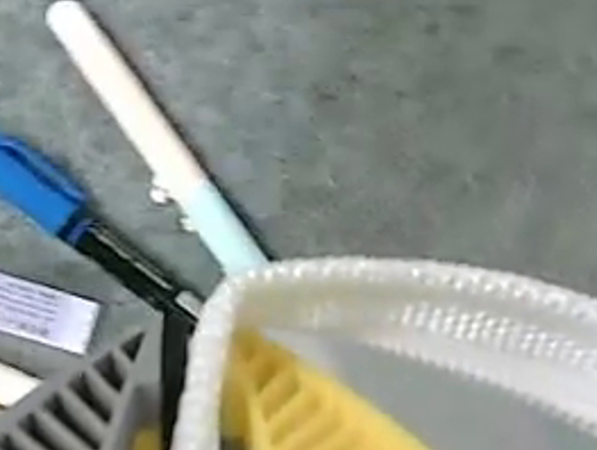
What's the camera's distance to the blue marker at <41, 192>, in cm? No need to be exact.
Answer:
28 cm
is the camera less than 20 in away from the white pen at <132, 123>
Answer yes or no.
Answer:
Yes
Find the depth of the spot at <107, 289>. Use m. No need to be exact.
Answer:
0.29 m
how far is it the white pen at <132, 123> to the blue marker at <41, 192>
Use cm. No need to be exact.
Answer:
3 cm
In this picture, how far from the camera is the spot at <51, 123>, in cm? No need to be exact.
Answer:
29 cm
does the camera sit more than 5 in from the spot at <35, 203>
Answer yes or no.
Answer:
Yes
